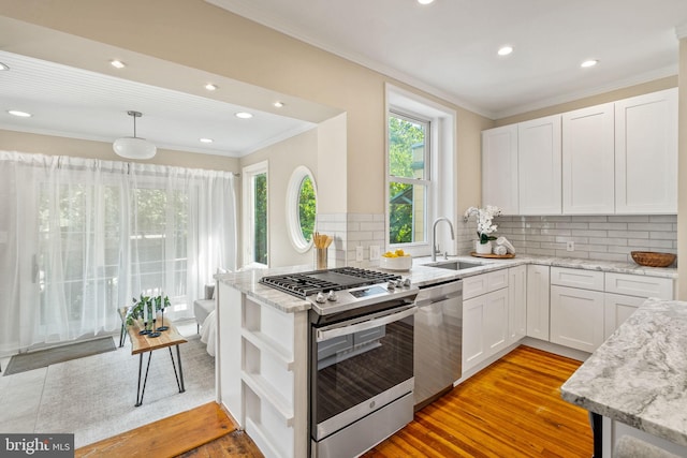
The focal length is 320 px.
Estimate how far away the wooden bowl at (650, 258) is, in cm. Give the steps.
Endpoints: (630, 257), (676, 260)
True span ≈ 38.9 cm
Span in the image = √((676 − 630)² + (260 − 257)²) = 46 px
Depth = focal length × true span / span in the image = 320 × 38.9 / 46 = 270.6 cm
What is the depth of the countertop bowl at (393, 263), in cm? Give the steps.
Endpoints: (379, 263), (412, 263)
True span ≈ 25.1 cm
Span in the image = 412 − 379 = 33 px
Depth = focal length × true span / span in the image = 320 × 25.1 / 33 = 243.4 cm
